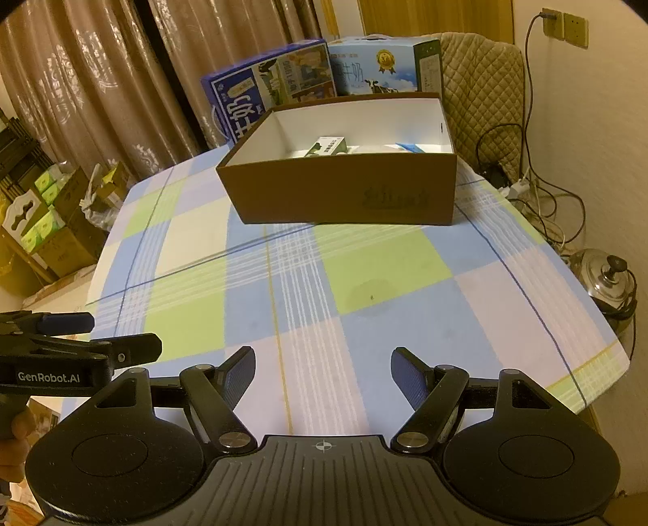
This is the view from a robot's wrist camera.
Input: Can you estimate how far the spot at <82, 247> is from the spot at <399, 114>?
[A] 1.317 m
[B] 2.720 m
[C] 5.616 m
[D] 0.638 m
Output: [A] 1.317 m
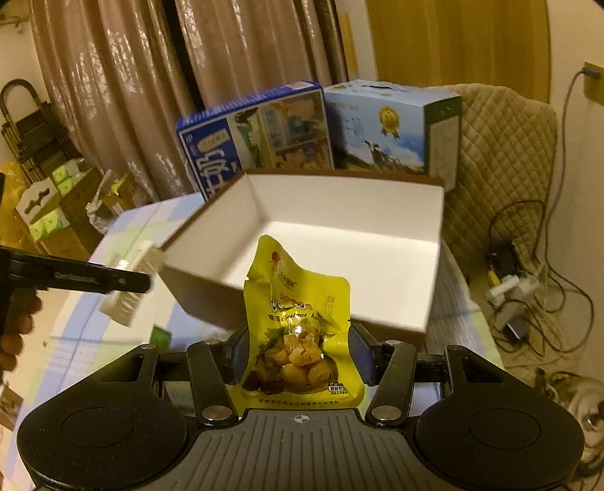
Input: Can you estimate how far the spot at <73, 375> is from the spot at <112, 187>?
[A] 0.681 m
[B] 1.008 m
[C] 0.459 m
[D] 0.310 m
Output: [B] 1.008 m
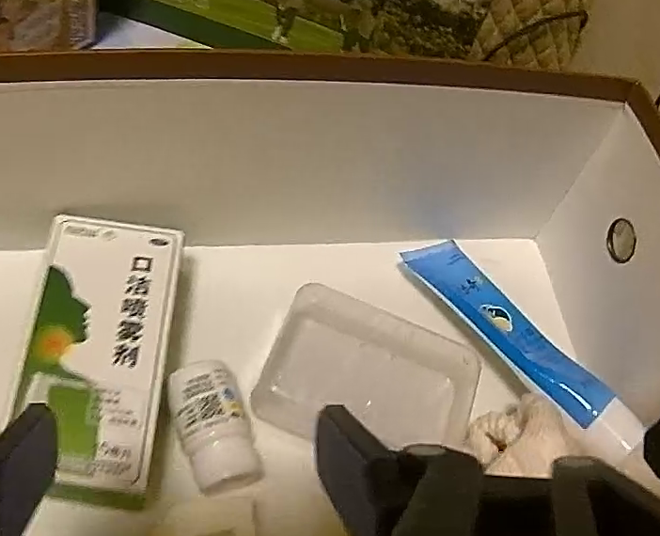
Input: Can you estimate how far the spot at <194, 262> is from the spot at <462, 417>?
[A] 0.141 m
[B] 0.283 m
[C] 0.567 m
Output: [A] 0.141 m
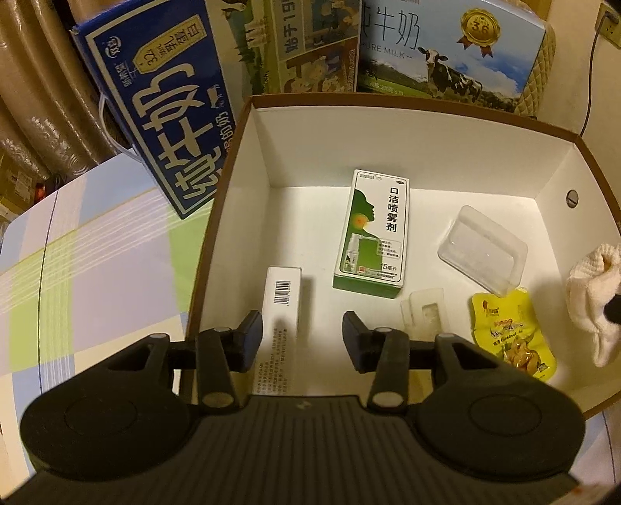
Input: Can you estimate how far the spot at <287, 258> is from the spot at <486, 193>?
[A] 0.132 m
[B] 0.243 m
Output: [B] 0.243 m
